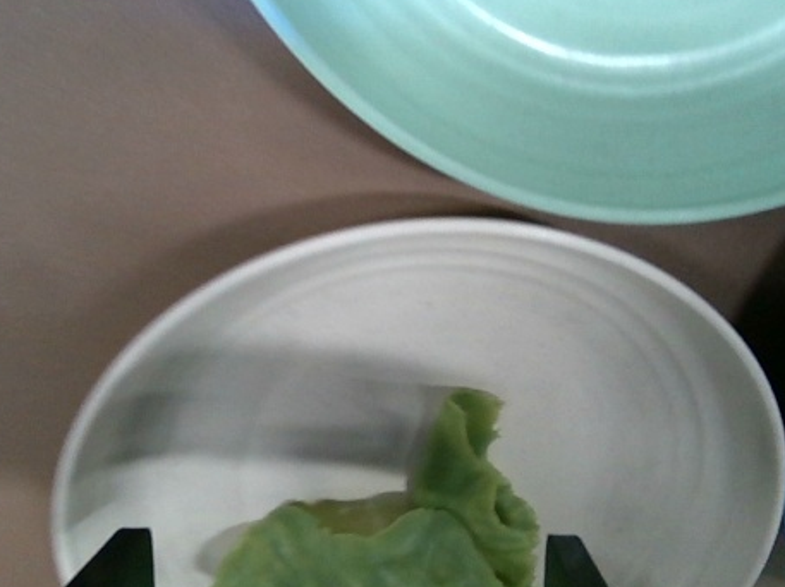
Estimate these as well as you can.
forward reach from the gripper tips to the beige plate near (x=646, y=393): 0.02 m.
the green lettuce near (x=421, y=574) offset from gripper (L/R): Right: 0.02 m.
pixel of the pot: Not visible.
